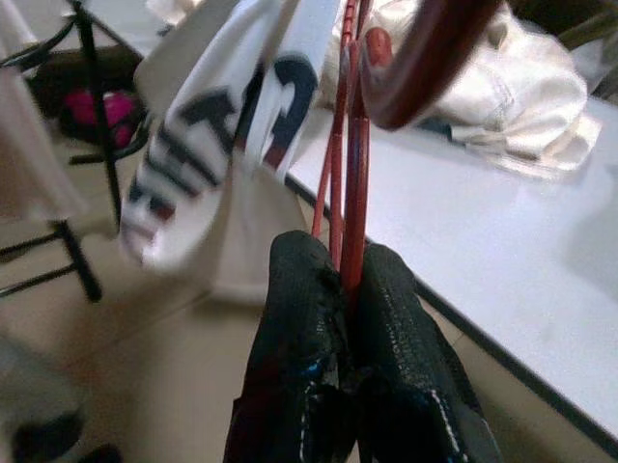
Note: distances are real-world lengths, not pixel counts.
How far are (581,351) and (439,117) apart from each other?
0.931ft

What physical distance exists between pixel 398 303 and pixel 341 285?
0.011m

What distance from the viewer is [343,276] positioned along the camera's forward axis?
7.4 cm

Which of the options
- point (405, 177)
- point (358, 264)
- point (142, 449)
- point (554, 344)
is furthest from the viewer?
point (142, 449)

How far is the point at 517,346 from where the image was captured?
282 mm

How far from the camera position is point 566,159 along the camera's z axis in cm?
44.0

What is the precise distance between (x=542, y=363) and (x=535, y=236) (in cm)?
14.9

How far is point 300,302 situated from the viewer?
64mm

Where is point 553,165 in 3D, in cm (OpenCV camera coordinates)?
(27.2, -7.1, 44.1)

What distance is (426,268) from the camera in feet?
1.050

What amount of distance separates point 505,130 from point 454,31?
17.63 inches

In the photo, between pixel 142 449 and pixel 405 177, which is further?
pixel 142 449

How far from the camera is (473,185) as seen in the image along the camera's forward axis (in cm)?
42.4

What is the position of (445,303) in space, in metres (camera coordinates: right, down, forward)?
(0.102, 0.057, 0.299)

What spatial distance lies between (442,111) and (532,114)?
0.324 ft

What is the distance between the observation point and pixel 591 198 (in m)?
0.460

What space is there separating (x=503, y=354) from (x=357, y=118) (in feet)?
0.879

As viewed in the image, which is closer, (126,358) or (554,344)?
(554,344)

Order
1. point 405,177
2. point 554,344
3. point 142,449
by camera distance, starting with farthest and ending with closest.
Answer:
point 142,449 → point 405,177 → point 554,344

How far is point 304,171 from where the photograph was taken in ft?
1.219

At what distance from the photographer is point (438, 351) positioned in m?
0.062

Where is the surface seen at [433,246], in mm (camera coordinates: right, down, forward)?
(105, 15, 340)
